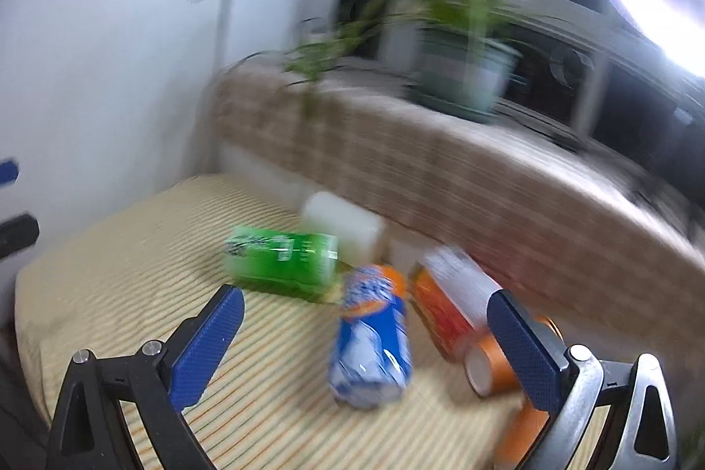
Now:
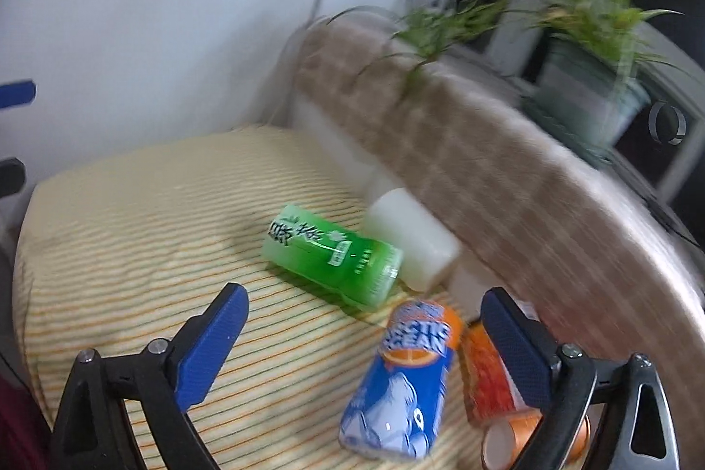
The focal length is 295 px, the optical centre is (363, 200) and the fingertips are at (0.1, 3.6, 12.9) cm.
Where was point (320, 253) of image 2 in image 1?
[270, 255]
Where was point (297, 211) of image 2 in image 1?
[245, 229]
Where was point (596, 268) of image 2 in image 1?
[498, 197]
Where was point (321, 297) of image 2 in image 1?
[284, 295]
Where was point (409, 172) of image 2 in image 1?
[326, 177]
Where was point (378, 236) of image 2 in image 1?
[314, 231]
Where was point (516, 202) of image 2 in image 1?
[415, 169]
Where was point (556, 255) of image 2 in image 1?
[462, 199]
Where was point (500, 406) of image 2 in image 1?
[459, 330]
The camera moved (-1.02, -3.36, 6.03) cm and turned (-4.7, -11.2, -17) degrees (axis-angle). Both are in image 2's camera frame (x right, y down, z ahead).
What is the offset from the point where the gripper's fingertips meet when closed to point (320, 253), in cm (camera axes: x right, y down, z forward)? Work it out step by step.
In image 1: (270, 255)
Lens distortion: small
Corrected for the turn = (270, 255) rotated by (4.7, 11.2, 17) degrees = (322, 209)
Shift in y = 209 − 253 = -44 px
Pixels from centre = 209 − 200 = 9 px
Depth = (focal length × move down − pixels from centre × move ahead) / shift = (295 × (-3.36) − 9 × 6.03) / (-44) = (-991.2 − 54.27) / (-44) = -1045.47 / (-44) = 23.8 cm
Right of the camera ≈ -3.6 cm
Down from the camera ≈ 4.4 cm
Offset = (right, down, depth) − fingertips = (-3.6, 4.4, 23.8) − (0.1, 3.6, 12.9) = (-3.7, 0.8, 10.9) cm
Would closing now pinch that exact spot? no
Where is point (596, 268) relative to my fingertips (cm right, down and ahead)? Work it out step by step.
In image 1: (498, 197)
Lens distortion: too large to triangulate
Depth by eye ≈ 19.4 cm
Right of the camera ≈ 20.5 cm
Down from the camera ≈ 6.0 cm
Offset = (right, down, depth) − fingertips = (20.5, 6.0, 19.4) − (0.1, 3.6, 12.9) = (20.4, 2.4, 6.5) cm
Would closing now pinch that exact spot? no
